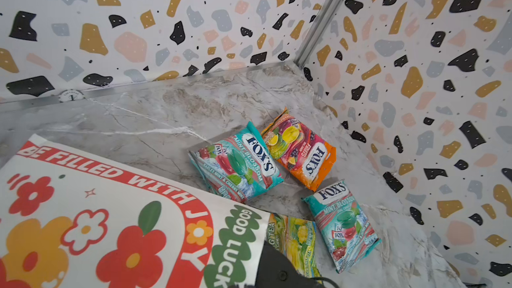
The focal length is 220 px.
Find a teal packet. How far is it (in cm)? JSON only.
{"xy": [236, 167], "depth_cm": 40.0}
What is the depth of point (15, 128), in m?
0.34
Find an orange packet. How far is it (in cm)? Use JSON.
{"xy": [298, 148], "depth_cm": 47.6}
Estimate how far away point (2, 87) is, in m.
0.36
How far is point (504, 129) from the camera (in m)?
0.44
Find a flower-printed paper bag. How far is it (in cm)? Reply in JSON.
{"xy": [88, 261], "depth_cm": 13.3}
